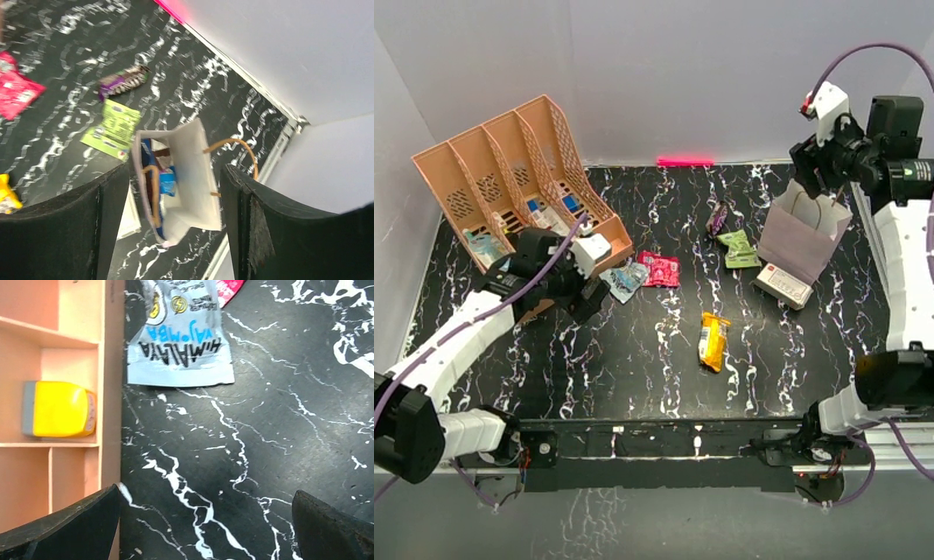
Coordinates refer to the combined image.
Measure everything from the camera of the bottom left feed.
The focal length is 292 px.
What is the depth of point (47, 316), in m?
0.247
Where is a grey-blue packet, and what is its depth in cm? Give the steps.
Location: (180, 336)
Edges: (135, 333), (223, 333)
Size in the image = 223 - 135 = 88 px
Real size ~ 7.4 cm
Distance = focal length * real size / size in the image = 292 * 7.4 / 88 = 24.6 cm
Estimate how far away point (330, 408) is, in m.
0.253
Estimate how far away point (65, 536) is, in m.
0.094
